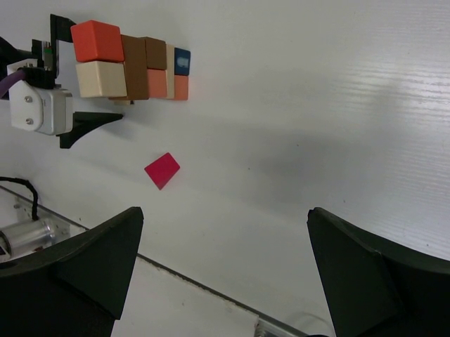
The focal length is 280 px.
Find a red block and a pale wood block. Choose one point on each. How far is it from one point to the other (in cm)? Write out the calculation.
Red block: at (163, 168), depth ≈ 38.5 cm
Pale wood block: at (100, 78), depth ≈ 23.7 cm
Difference in the image plane ≈ 7.9 cm
Depth difference = 38.5 - 23.7 = 14.8 cm
Straight-line distance = sqrt(difference in the image plane^2 + depth difference^2) = sqrt(7.9^2 + 14.8^2) = 16.8 cm
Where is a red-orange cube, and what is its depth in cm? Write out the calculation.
Location: (181, 81)
Edge pixels: (181, 75), (181, 100)
Size in pixels = 100 - 75 = 25 px
Physical size ≈ 2.9 cm
Depth = focal length * physical size / size in pixels = 280 * 2.9 / 25 = 32.5 cm
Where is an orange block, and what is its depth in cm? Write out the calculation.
Location: (97, 40)
Edge pixels: (97, 21), (97, 60)
Size in pixels = 60 - 21 = 39 px
Physical size ≈ 3.2 cm
Depth = focal length * physical size / size in pixels = 280 * 3.2 / 39 = 23.0 cm
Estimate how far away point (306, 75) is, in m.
0.282
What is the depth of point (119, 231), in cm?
11.6
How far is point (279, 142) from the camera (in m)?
0.311
